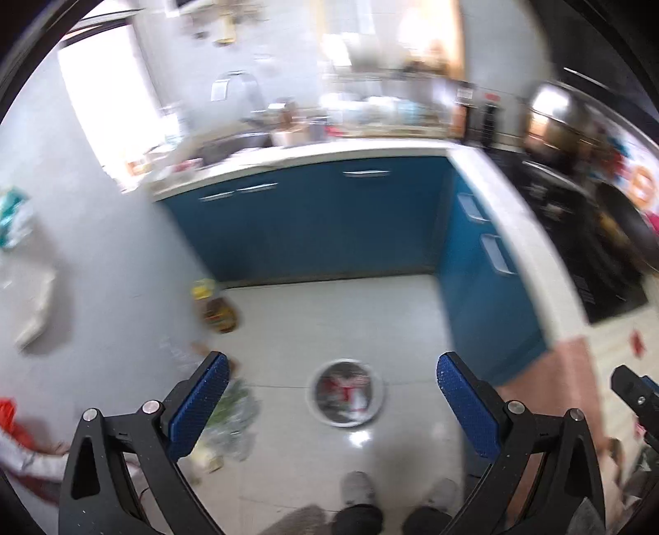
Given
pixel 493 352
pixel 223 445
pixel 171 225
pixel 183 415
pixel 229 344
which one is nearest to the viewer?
pixel 183 415

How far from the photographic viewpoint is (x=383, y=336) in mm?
1146

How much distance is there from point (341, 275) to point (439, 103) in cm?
97.6

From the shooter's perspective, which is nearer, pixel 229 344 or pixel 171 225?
pixel 171 225

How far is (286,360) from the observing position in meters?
1.145

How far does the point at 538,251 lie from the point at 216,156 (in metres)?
1.373

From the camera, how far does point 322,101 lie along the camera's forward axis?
3.172ft

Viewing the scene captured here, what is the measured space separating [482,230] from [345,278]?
33.11 inches

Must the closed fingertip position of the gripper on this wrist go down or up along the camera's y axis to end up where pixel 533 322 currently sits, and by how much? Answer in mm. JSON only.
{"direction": "down", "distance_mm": 59}

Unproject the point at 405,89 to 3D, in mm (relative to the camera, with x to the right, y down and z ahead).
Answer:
(320, -806, 798)

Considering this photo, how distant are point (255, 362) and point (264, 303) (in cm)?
34.6

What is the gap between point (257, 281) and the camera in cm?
138.9

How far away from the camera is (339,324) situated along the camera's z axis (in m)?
1.220

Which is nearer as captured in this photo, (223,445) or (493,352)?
(493,352)

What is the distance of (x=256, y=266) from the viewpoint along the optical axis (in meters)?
1.282

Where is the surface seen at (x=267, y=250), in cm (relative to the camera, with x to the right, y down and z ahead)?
(-29.7, -14.2, 117.6)

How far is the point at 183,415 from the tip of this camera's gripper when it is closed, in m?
0.082

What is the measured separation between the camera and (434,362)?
1016mm

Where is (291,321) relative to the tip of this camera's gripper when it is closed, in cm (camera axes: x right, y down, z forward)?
(-19.4, 18.3, 114.0)

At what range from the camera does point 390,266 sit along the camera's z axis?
1.265 meters

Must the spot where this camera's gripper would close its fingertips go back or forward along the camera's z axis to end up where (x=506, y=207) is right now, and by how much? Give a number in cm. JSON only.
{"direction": "forward", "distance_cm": 38.4}

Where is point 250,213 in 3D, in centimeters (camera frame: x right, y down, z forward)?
(-33.5, -27.8, 99.6)

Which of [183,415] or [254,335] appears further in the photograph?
[254,335]

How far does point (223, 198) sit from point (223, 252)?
34.0 cm

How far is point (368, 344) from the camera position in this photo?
1.134m

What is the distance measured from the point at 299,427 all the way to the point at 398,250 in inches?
36.76

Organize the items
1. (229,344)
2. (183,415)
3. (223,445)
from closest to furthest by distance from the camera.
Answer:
1. (183,415)
2. (223,445)
3. (229,344)
